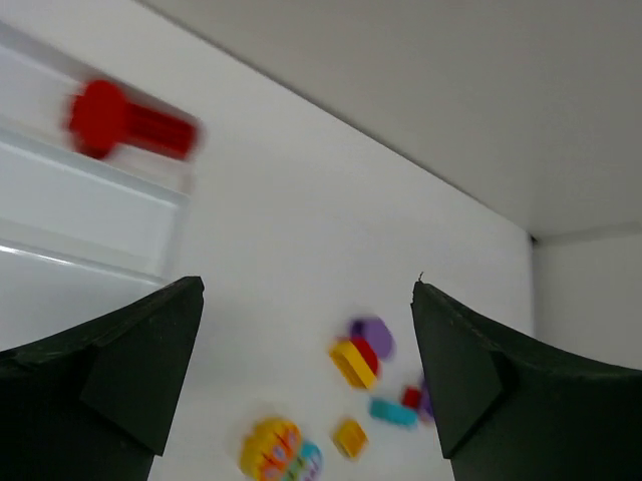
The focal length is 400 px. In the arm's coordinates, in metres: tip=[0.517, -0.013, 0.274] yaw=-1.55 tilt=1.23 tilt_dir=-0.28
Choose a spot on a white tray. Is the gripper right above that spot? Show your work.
White tray: at (91, 210)
Spot straight below the gripper: (124, 315)
Gap right in the image ≈ -0.038 m
Gap up in the image ≈ 0.087 m
Image right, in the arm's axes = (cos(yaw), sin(yaw)) = (cos(-1.55), sin(-1.55)) = (0.021, -1.000)
Image up, in the arm's axes = (-sin(yaw), cos(yaw)) = (1.000, 0.021)
Move = gap right × image right + gap up × image up = -0.038 × (0.021, -1.000) + 0.087 × (1.000, 0.021) = (0.086, 0.040) m
Goal = tip + move = (0.517, -0.013) + (0.086, 0.040) = (0.603, 0.027) m
Distance to move = √(0.086² + 0.040²) = 0.095 m
Lined up (within 0.02 m)? 0.095 ≥ 0.02, so no
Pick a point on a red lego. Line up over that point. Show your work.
Red lego: at (131, 122)
Spot straight below the gripper: (124, 315)
Gap right in the image ≈ -0.022 m
Gap up in the image ≈ 0.165 m
Image right, in the arm's axes = (cos(yaw), sin(yaw)) = (cos(-1.55), sin(-1.55)) = (0.021, -1.000)
Image up, in the arm's axes = (-sin(yaw), cos(yaw)) = (1.000, 0.021)
Move = gap right × image right + gap up × image up = -0.022 × (0.021, -1.000) + 0.165 × (1.000, 0.021) = (0.165, 0.025) m
Goal = tip + move = (0.517, -0.013) + (0.165, 0.025) = (0.682, 0.012) m
Distance to move = √(0.165² + 0.025²) = 0.167 m
Lined up to begin with (within 0.02 m)? 0.167 ≥ 0.02, so no
